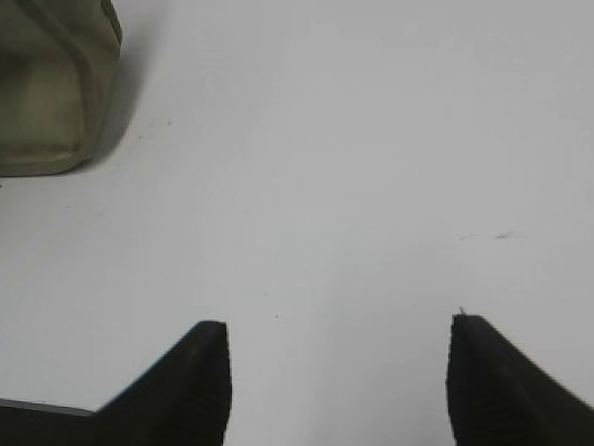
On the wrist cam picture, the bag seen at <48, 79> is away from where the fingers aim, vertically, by 0.023 m up.
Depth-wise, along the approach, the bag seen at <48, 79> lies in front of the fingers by 0.293 m.
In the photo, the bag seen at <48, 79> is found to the left of the gripper.
